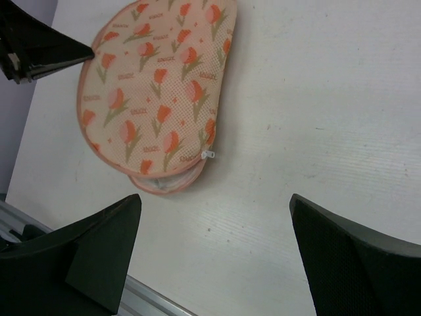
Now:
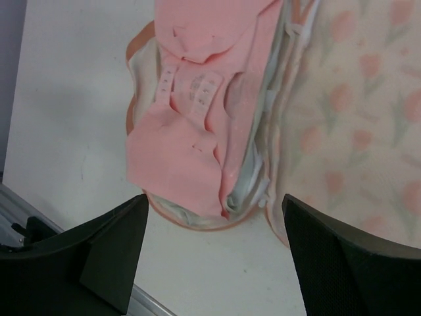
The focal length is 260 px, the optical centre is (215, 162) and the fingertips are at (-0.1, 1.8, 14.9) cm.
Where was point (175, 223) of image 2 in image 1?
[151, 194]
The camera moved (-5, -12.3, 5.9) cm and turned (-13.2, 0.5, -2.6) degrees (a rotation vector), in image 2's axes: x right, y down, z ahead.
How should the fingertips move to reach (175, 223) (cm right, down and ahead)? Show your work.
Same point in image 1: (151, 194)
Lens distortion: small
With the camera's turn undone = (151, 194) rotated by (13.2, -0.5, 2.6) degrees = (149, 131)
Parallax in y = 131 - 223 = -92 px
Pixels from centre = 131 - 162 = -31 px
Depth = (focal length × move down - pixels from centre × move ahead) / parallax = (260 × (-12.3) - (-31) × 5.9) / (-92) = (-3198 - (-182.9)) / (-92) = -3015.1 / (-92) = 32.8 cm
Right of the camera = (x - centre x) × depth / focal length = (175 - 215) × 32.8 / 260 = -5.0 cm
Down from the camera = (y - centre y) × depth / focal length = (223 - 162) × 32.8 / 260 = 7.7 cm
Offset = (right, down, depth) - fingertips = (-5.0, 7.7, 32.8) - (-0.1, 1.8, 14.9) = (-4.9, 5.9, 17.9) cm
Between the fingers? no
